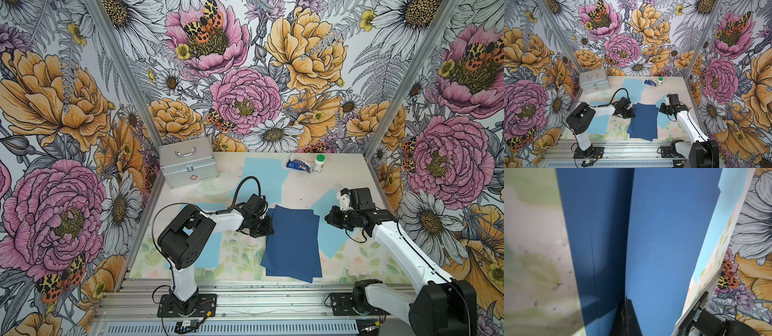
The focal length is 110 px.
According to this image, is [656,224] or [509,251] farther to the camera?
[656,224]

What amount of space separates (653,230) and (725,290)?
70.0cm

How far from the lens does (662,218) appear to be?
0.313 ft

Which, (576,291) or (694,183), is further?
(694,183)

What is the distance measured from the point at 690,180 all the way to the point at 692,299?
304 mm

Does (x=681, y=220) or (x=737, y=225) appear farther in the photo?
(x=737, y=225)

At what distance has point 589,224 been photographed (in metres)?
0.06

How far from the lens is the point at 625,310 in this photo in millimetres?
81

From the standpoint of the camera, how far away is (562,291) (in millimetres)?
62

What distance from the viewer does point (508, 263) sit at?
0.04m

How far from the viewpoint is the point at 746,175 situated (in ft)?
1.02

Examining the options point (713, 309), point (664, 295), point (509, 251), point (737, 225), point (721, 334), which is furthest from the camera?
point (713, 309)

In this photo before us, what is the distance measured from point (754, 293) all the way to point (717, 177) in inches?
23.84

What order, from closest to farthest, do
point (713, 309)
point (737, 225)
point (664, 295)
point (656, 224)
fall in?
1. point (656, 224)
2. point (664, 295)
3. point (737, 225)
4. point (713, 309)

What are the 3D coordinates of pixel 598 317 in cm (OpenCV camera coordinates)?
(-3.3, 5.0, 9.0)

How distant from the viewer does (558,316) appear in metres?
0.07

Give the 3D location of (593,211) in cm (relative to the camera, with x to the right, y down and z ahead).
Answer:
(-2.5, -2.1, 5.8)

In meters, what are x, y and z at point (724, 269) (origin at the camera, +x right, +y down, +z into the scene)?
(0.422, 0.076, 0.590)

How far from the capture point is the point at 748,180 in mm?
358

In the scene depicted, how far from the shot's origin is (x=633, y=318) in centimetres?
7.4

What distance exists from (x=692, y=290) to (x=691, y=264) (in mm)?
129

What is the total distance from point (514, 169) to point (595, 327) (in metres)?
0.11

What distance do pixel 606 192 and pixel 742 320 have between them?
2.712 feet
